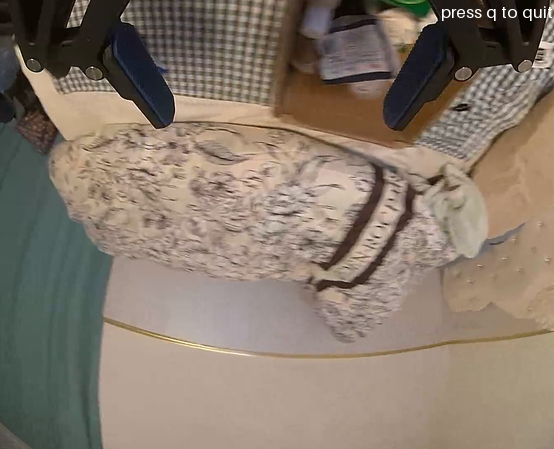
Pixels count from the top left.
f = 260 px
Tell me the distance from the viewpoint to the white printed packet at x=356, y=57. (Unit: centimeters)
About 26.8 centimetres from the camera.
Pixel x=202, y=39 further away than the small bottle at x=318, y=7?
Yes
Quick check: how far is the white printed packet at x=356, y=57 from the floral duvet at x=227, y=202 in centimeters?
It's about 40.0 centimetres.
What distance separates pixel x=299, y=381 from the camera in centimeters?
The depth is 109.8 centimetres.
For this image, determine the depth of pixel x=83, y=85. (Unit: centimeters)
About 39.3 centimetres from the camera.
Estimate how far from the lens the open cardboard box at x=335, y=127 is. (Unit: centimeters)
Approximately 34.2 centimetres.
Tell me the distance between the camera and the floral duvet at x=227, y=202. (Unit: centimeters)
56.3 centimetres, roughly.
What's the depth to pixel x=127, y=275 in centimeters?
Estimated at 108.1 centimetres.
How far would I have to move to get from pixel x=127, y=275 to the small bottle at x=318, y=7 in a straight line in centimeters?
Roughly 127.5 centimetres in a straight line.
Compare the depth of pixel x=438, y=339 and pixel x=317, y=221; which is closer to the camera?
Pixel x=317, y=221 is in front.
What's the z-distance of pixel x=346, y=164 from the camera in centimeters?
Maybe 52.0 centimetres.
